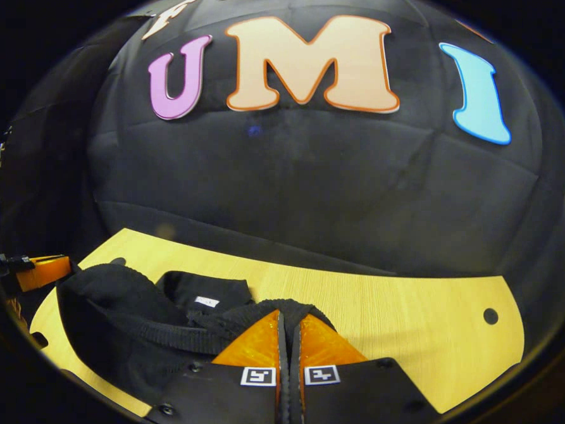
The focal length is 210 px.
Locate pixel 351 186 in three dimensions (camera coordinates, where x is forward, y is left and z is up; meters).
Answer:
(0.406, -0.139, 0.062)

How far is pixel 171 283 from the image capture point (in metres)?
0.294

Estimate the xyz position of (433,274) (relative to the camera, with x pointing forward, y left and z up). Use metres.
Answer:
(0.394, -0.376, -0.161)

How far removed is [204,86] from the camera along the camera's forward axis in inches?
16.21

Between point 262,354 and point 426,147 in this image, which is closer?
point 262,354

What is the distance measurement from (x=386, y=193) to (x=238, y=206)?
1.150ft

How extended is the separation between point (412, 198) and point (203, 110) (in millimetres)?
533

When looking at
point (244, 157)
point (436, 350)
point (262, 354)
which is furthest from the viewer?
point (244, 157)

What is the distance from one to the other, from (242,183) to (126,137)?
0.539m

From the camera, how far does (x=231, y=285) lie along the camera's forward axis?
312 mm

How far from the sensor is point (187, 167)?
20.63 inches

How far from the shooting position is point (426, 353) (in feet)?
0.568

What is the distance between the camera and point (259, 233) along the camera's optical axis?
52.9 centimetres

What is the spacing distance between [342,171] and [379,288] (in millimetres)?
264

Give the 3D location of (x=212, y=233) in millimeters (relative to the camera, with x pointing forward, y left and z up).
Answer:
(589, 207, -69)

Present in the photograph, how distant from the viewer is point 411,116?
308mm

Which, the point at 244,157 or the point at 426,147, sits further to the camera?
the point at 244,157

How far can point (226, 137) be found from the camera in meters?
0.457

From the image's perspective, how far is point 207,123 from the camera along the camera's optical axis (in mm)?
454

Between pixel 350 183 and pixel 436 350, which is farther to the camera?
pixel 350 183

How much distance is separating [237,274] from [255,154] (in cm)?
29.3

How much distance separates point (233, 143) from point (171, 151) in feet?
0.695

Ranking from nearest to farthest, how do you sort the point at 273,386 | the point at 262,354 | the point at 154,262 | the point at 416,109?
the point at 273,386 < the point at 262,354 < the point at 416,109 < the point at 154,262
